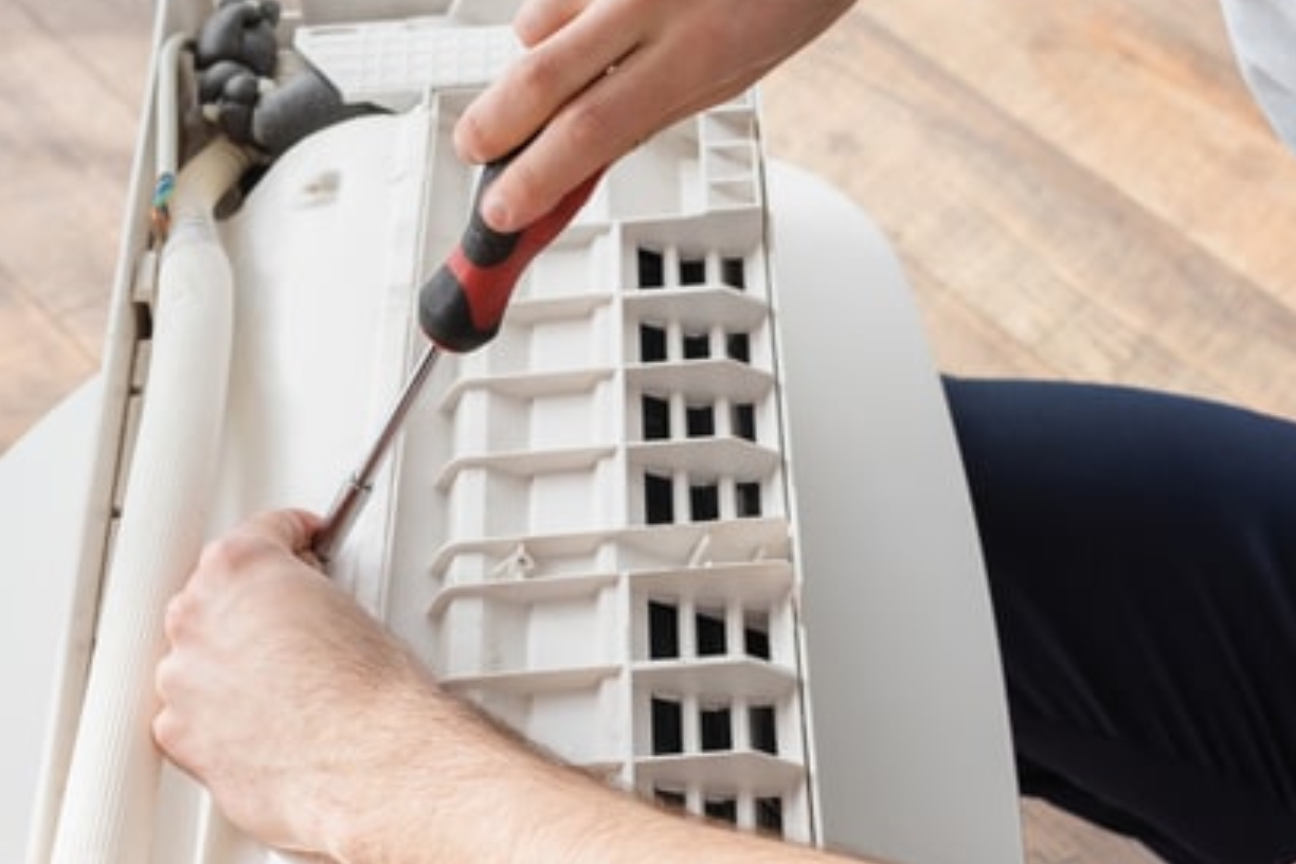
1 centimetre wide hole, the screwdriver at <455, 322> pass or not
no
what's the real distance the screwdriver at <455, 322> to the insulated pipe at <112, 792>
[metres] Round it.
about 0.22 metres
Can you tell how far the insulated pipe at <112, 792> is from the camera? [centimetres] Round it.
about 137 centimetres
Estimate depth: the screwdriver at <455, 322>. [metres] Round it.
about 1.45 metres
